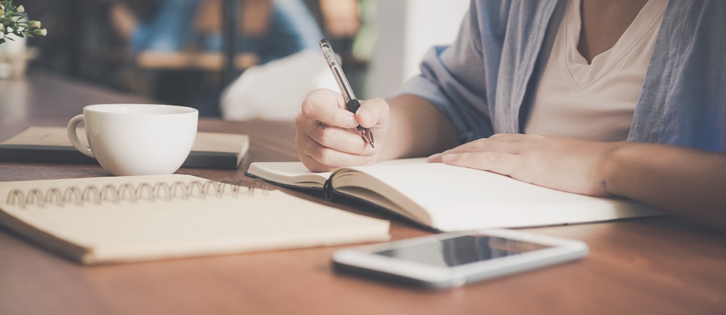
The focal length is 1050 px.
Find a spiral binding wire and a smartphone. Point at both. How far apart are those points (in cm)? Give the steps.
Spiral binding wire: pixel (133, 191), depth ≈ 69.4 cm
Smartphone: pixel (457, 257), depth ≈ 58.4 cm
Offset across the image ≈ 20.6 cm
Depth offset = 69.4 - 58.4 = 11.0 cm
Distance = √(offset across the image² + depth offset²) = √(20.6² + 11.0²) = 23.4 cm
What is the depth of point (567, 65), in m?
1.00
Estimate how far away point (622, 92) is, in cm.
93.1
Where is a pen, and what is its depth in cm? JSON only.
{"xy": [344, 86], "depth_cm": 87.5}
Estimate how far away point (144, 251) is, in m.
0.59
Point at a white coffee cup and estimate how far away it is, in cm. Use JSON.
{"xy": [136, 136], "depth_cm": 79.0}
